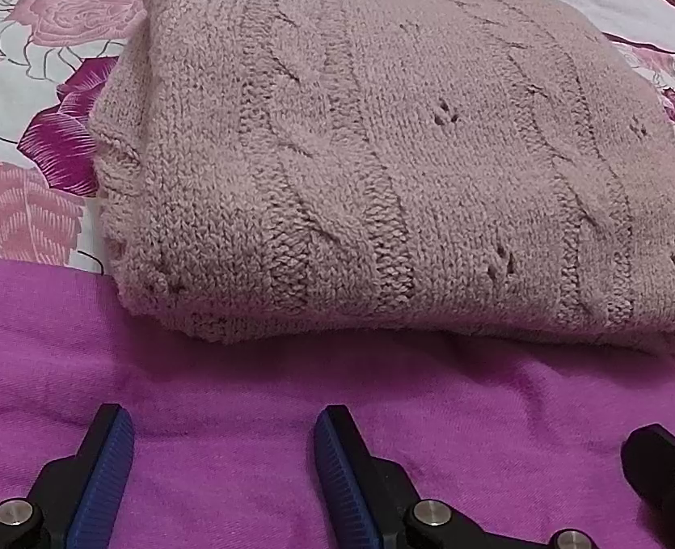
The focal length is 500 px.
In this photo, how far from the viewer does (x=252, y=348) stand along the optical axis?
0.125 m

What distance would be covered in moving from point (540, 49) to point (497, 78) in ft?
0.104

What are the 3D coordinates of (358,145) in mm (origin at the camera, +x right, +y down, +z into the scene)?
(6, -31, 119)

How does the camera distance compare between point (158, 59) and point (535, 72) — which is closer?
point (158, 59)

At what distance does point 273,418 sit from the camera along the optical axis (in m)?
0.113

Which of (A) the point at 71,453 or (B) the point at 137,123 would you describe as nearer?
(A) the point at 71,453

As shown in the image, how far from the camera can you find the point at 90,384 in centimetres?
10.4

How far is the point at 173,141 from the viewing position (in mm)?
98

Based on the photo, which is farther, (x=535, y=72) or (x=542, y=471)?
(x=535, y=72)

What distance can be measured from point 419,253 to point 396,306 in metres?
0.013

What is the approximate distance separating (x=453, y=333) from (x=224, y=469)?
70 millimetres

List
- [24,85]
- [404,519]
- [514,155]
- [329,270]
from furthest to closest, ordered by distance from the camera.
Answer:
[24,85] > [514,155] > [329,270] > [404,519]

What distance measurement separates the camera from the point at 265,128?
11.3cm

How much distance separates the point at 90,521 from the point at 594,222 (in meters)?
0.141

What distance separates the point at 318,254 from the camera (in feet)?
0.336

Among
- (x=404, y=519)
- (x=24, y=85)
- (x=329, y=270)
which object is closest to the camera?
(x=404, y=519)

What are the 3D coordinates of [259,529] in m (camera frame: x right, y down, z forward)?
(-0.014, 0.052, 0.092)

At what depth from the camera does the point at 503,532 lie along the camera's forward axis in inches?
4.00

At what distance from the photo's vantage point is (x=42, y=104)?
15.6cm

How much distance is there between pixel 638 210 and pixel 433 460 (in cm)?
9.7

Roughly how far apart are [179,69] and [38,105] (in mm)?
92

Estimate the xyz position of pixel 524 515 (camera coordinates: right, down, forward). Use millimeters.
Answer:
(48, 56, 105)

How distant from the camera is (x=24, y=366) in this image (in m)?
0.099
